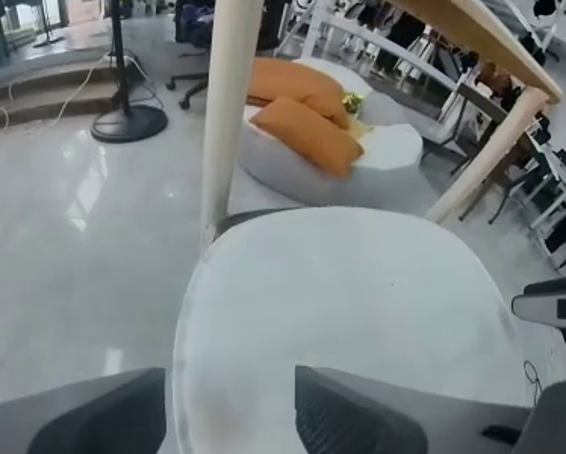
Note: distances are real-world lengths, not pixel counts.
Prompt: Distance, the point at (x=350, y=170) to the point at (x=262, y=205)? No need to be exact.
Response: 390 mm

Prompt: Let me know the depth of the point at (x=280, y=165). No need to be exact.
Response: 973 mm

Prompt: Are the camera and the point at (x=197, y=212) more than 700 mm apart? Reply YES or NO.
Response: YES

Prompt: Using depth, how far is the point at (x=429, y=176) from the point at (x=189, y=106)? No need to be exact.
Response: 2012 mm

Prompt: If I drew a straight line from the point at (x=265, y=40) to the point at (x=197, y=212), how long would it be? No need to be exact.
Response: 1326 mm

